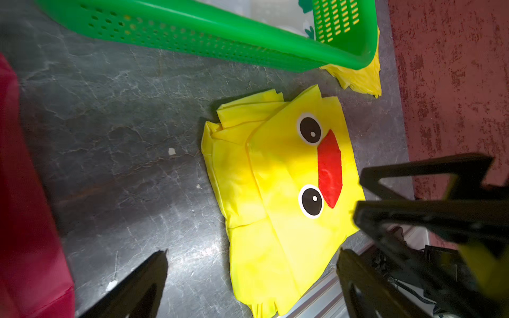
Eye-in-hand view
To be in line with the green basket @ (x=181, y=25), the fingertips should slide 0.042 m to the left.
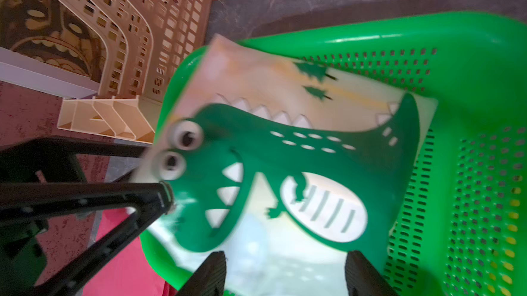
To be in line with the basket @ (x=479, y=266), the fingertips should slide 0.141 m to the right.
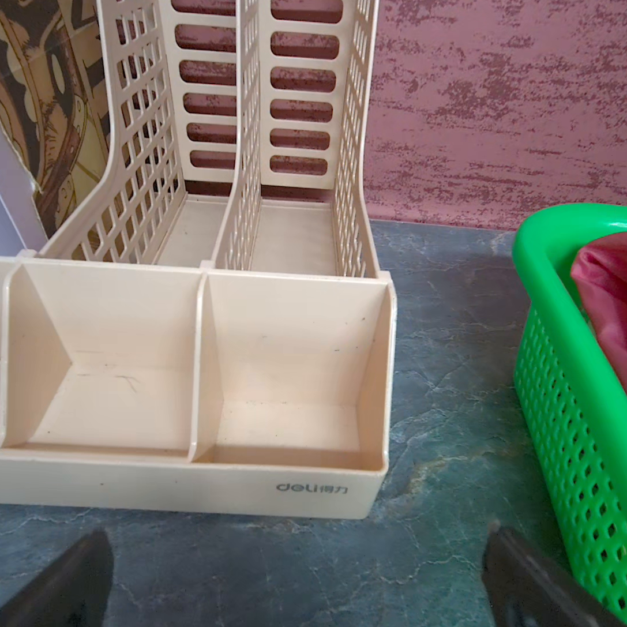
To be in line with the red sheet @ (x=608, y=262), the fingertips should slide 0.166 m to the right.
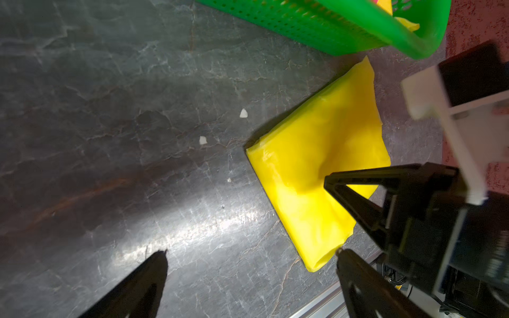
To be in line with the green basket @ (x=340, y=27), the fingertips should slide 0.076 m to the right.
